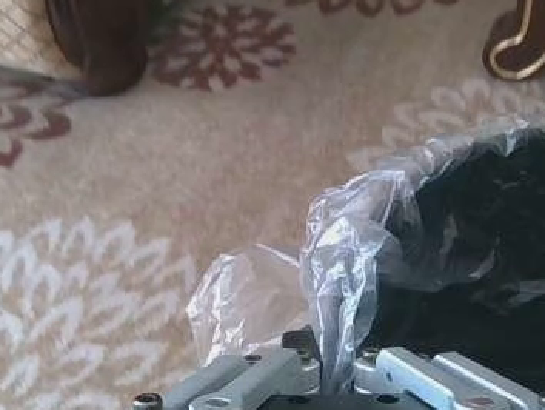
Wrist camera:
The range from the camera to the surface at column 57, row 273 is 60 cm.
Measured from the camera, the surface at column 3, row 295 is 58 cm away.
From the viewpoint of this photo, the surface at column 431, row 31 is 80 cm away.
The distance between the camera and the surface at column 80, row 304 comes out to 57 cm.
